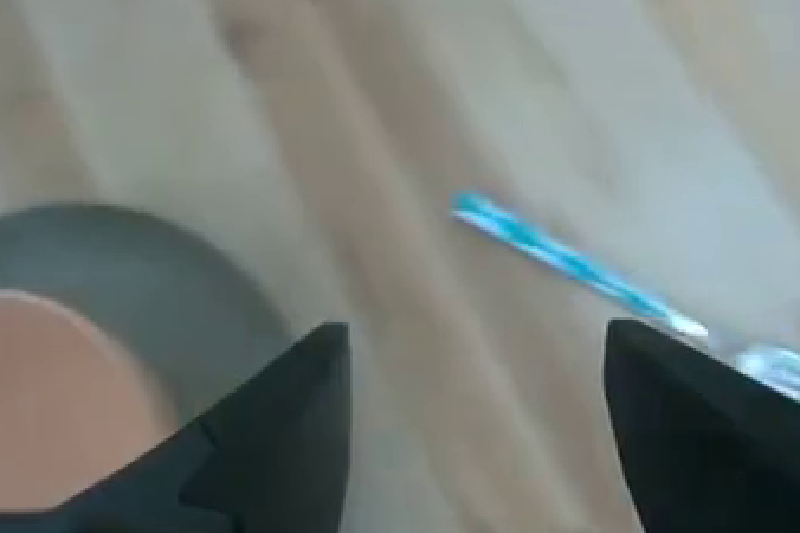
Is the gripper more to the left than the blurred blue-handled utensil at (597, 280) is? yes
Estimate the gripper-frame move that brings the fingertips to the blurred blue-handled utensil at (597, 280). right: 66 mm, down: 77 mm, forward: 185 mm
